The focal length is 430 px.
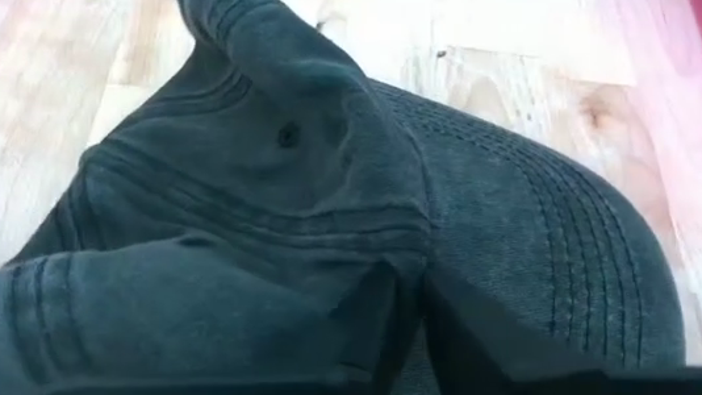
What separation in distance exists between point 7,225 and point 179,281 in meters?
0.089

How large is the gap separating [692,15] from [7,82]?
0.311 meters

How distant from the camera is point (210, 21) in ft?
0.440

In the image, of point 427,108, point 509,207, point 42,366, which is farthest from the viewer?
point 427,108

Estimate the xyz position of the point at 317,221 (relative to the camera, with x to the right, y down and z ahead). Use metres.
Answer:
(-0.009, 0.007, 0.115)

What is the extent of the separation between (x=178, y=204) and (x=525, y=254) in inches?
4.08

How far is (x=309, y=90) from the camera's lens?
0.410 ft

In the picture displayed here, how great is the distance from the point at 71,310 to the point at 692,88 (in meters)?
0.251

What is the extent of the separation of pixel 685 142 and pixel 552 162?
0.082m

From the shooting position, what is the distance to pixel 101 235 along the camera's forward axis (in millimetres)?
120

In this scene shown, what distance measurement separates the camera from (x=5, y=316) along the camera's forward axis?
3.53 inches

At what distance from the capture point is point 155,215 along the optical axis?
12.1 cm

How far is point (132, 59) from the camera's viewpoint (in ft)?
0.562

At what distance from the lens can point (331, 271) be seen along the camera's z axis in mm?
107

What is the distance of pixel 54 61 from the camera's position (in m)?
0.168

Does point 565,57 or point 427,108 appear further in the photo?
point 565,57

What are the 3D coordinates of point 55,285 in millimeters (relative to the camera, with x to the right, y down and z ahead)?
(-64, 19, 93)

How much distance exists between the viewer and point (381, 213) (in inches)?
4.39

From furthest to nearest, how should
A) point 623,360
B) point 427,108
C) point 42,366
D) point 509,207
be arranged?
point 427,108
point 509,207
point 623,360
point 42,366

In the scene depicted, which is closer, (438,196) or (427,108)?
(438,196)

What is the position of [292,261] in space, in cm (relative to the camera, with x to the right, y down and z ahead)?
(-1.5, 1.7, 11.1)

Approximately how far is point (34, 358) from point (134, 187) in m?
0.051

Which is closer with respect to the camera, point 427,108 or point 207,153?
point 207,153
